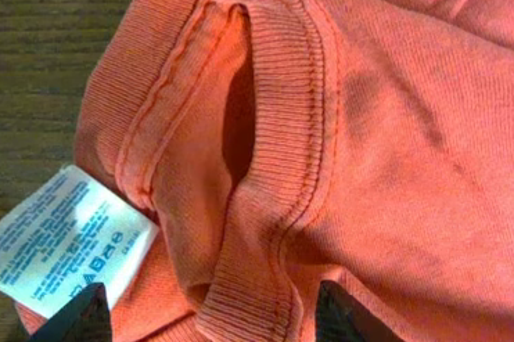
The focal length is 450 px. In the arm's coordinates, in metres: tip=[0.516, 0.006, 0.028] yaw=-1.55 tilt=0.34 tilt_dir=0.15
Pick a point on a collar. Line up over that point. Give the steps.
Collar: pixel (284, 104)
Spot straight below the gripper: (215, 272)
Offset right in the picture ~ 0.017 m
Offset up in the picture ~ 0.042 m
Picture right, in the arm's axes = (cos(yaw), sin(yaw)) = (cos(-1.55), sin(-1.55)) = (0.021, -1.000)
Picture up, in the arm's axes = (-sin(yaw), cos(yaw)) = (1.000, 0.021)
Move = offset right * picture right + offset up * picture up = 0.017 * (0.021, -1.000) + 0.042 * (1.000, 0.021) = (0.042, -0.016) m
Target = tip + move = (0.516, 0.006) + (0.042, -0.016) = (0.558, -0.010) m
Distance to move = sqrt(0.042**2 + (-0.016)**2) = 0.045 m
Lined up before moving (within 0.02 m)? 0.045 >= 0.02, so no
